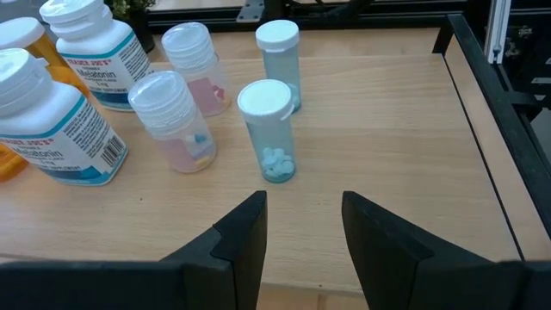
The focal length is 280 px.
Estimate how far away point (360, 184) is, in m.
0.163
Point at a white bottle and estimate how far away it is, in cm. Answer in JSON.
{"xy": [98, 46], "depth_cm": 18.7}
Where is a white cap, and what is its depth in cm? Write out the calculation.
Location: (264, 103)
Edge pixels: (239, 106), (290, 97)
Span in pixels = sqrt((290 - 239)^2 + (106 - 97)^2) = 52 px
Actual span ≈ 2.5 cm
Distance = focal length * actual span / span in pixels = 280 * 2.5 / 52 = 13.5 cm
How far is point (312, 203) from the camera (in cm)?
15.9
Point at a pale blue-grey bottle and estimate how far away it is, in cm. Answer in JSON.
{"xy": [278, 38], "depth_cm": 16.3}
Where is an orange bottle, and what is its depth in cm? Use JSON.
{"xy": [14, 164], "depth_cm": 20.3}
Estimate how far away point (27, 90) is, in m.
0.139
